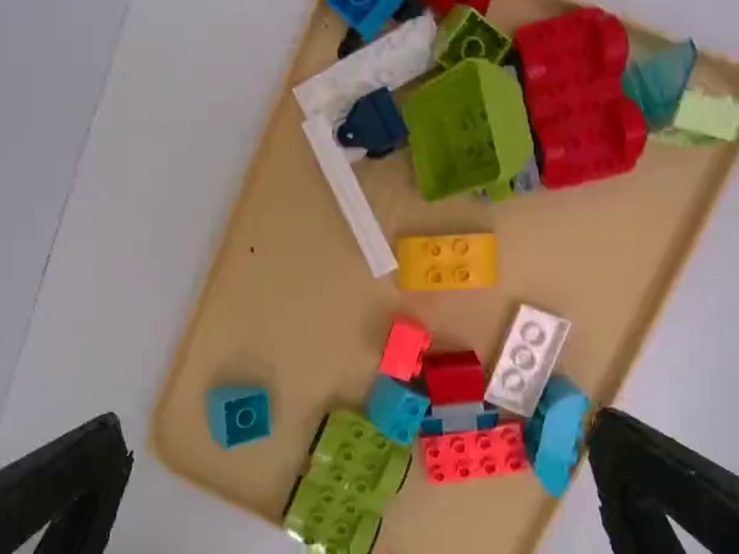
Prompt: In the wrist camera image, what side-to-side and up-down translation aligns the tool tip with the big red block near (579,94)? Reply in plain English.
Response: Move 12.2 cm to the right and 4.1 cm up to align with the big red block near (579,94).

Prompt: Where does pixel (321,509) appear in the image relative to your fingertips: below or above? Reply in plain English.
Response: In the image, pixel (321,509) is below the fingertips.

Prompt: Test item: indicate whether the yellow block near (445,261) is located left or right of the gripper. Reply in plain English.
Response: Pretty sure it's right.

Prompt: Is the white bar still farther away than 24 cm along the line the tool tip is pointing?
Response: Nope

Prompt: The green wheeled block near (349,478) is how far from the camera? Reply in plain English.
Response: Depth: 30.2 cm.

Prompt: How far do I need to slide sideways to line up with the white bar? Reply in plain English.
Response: Approximately 0.5 cm to the left.

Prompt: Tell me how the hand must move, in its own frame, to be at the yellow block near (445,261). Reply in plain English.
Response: Measured from the fingertips in the gripper's own frame, the yellow block near (445,261) lies 5.2 cm to the right, 5.2 cm down and 18.8 cm forward.

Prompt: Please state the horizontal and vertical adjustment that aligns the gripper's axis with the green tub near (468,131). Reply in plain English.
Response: The in-plane displacement from the gripper axis to the green tub near (468,131) amounts to 5.8 cm to the right and 2.5 cm up.

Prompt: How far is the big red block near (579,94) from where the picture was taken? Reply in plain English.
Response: Around 26.2 cm.

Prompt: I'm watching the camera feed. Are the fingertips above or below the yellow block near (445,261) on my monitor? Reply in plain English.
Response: The fingertips appear below the yellow block near (445,261) in the camera image.

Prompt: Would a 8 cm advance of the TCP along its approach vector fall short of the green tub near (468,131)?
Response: Yep

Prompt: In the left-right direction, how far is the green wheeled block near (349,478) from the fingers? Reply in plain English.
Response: Something like 0.5 cm to the left.

